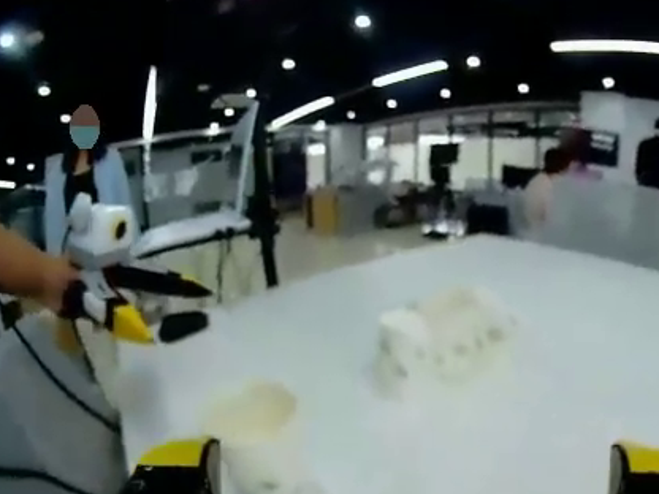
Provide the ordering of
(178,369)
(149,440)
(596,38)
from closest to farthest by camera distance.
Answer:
(149,440) < (178,369) < (596,38)

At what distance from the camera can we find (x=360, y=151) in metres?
5.921

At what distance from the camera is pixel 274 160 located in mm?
5969

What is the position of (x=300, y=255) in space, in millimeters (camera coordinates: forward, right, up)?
(4364, -381, -106)

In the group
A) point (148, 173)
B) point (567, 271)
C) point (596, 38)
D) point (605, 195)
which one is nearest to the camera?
point (567, 271)

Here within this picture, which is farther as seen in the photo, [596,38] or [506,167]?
[506,167]

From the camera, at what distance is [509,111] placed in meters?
4.670

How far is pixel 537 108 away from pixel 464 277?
204.86 inches

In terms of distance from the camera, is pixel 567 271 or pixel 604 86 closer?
pixel 567 271

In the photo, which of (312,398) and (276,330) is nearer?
(312,398)

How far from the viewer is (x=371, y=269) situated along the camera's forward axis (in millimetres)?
812

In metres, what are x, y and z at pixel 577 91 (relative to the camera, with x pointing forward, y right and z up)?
(3.783, 3.581, 2.665)

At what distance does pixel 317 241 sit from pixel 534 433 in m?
4.887

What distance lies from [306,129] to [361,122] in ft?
3.317

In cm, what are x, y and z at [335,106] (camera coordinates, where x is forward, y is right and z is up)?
(588.7, -1.2, 260.2)

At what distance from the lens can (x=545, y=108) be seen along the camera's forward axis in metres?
4.226

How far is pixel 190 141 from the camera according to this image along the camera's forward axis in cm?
558.7

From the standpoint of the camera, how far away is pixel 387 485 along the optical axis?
213 millimetres

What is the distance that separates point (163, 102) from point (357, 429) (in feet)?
19.411

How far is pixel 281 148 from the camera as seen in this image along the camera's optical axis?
593.8 cm

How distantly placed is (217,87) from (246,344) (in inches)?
207.44

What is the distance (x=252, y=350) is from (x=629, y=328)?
1.986ft

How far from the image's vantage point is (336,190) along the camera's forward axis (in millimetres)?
5346
